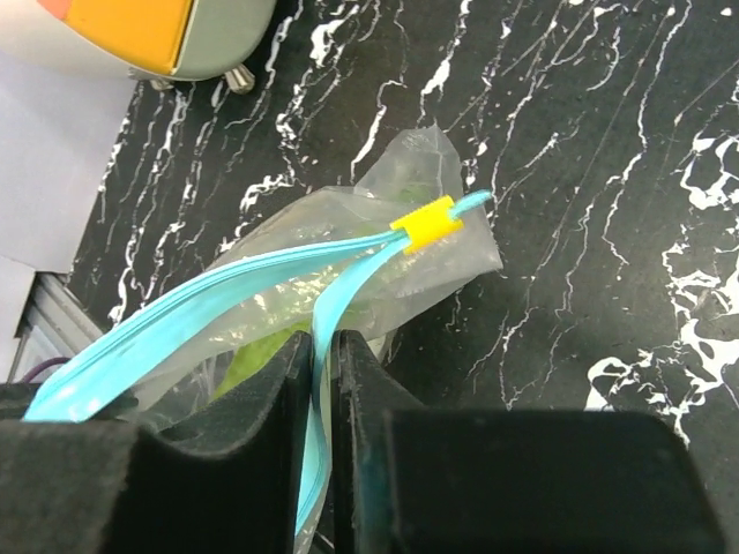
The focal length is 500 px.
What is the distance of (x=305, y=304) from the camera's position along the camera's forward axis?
0.474ft

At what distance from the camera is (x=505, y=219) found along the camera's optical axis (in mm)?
330

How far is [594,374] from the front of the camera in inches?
11.47

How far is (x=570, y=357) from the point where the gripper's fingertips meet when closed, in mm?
202

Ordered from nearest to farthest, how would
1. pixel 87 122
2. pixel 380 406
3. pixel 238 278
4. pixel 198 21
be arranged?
1. pixel 380 406
2. pixel 238 278
3. pixel 198 21
4. pixel 87 122

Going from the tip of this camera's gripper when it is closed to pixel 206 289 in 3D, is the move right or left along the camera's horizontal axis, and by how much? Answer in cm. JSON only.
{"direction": "left", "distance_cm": 2.8}

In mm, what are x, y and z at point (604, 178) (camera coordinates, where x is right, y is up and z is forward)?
(139, 59, 302)

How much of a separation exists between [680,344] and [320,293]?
0.223 metres

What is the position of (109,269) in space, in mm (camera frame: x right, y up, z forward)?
(-297, 9, 556)

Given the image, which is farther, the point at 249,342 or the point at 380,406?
the point at 249,342

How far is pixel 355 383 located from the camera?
99 millimetres

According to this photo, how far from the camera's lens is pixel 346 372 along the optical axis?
106mm

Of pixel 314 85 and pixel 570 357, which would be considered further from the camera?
pixel 314 85

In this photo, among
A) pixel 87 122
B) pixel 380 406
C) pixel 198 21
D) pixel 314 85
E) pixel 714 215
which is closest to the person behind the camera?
pixel 380 406

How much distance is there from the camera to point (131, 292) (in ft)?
1.738

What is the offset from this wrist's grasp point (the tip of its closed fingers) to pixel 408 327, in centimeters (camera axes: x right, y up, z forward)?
(4.2, -1.7, 20.7)

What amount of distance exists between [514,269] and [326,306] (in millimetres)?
211

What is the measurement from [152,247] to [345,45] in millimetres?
283

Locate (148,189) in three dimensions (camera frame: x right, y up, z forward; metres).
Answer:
(-0.241, 0.095, 0.535)

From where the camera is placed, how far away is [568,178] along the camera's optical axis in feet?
1.024

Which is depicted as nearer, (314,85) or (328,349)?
(328,349)

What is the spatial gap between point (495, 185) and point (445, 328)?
3.97 inches

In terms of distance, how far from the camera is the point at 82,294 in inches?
22.85

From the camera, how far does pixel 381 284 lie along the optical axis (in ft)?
0.511

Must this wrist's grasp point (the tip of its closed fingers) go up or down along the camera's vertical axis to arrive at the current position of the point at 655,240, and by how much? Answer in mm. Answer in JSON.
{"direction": "up", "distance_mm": 39}

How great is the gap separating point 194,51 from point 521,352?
0.327 meters

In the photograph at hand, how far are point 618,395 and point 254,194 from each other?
1.069ft
